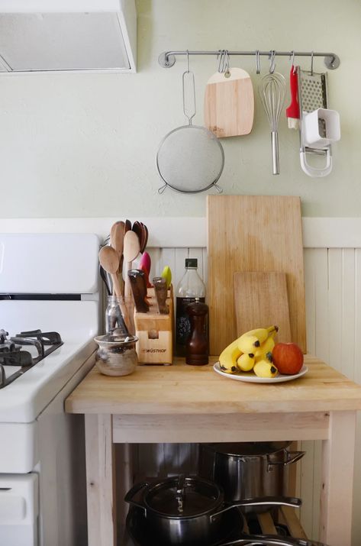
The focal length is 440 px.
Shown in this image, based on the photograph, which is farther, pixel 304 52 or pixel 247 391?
pixel 304 52

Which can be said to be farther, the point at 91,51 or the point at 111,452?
the point at 91,51

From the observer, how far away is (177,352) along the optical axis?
139 cm

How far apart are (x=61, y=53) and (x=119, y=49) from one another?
7.0 inches

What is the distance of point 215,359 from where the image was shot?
1349 millimetres

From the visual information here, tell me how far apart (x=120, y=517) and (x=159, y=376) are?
61 cm

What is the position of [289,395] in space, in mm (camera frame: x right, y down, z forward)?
(245, 276, 996)

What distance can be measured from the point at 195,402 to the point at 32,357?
41 centimetres

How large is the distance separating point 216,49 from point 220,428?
1188mm

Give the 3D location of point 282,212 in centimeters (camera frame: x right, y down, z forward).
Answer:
(34, -20, 145)

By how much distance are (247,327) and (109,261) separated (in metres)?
0.47

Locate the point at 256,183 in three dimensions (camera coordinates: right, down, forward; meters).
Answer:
(0.26, -0.30, 1.49)

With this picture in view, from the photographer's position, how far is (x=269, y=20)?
1.48 m

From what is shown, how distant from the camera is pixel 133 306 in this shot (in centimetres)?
129

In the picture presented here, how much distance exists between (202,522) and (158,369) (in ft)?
1.26

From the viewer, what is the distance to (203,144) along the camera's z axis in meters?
1.42

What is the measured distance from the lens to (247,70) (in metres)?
1.48

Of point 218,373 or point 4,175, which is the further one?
point 4,175

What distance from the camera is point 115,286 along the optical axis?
1300mm

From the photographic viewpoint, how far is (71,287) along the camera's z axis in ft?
4.56

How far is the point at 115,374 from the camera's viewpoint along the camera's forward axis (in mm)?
1122
